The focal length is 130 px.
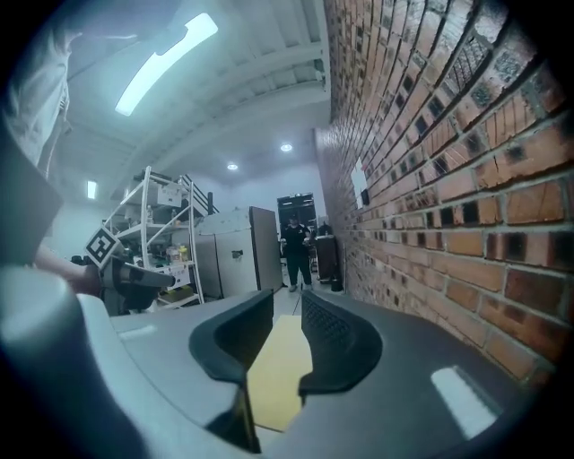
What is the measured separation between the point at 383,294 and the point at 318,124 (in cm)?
183.5

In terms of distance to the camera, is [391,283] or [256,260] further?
[256,260]

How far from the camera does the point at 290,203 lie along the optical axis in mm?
6271

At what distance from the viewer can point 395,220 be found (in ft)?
1.567

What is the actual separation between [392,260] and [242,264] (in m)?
2.330

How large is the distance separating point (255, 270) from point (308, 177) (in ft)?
15.944

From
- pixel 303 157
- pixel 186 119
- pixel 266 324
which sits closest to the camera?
pixel 266 324

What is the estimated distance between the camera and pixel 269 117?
1.271 metres

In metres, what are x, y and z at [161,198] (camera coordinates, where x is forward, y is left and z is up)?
(1.086, 1.287, 0.262)

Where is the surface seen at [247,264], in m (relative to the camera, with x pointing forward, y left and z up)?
(2.344, 0.723, -0.744)

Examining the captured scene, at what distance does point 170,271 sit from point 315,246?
258.3cm

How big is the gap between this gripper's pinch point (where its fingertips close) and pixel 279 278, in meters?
3.108

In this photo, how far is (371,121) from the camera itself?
0.478m

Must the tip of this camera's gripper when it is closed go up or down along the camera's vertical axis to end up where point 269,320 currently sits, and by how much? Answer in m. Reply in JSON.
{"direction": "down", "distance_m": 0.023}

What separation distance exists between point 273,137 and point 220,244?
84.69 inches

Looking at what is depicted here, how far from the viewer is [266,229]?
2781mm

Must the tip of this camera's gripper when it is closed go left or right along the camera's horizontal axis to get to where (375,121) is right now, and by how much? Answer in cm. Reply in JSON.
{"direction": "right", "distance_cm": 39.8}

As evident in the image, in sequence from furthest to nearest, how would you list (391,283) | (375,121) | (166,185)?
(166,185), (391,283), (375,121)

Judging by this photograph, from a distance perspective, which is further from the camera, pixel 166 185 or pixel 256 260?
pixel 256 260

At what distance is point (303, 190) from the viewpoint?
5989 millimetres

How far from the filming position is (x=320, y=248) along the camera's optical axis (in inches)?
113.13

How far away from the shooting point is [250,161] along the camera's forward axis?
5.868 meters

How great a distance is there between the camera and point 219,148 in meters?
1.632

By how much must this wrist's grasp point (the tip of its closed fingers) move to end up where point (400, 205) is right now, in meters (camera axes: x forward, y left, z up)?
(0.324, -0.446, 0.124)

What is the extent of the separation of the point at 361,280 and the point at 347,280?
2.920 ft

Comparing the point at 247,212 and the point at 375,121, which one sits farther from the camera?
the point at 247,212

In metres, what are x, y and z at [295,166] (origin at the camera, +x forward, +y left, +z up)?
(5.800, -0.388, 2.603)
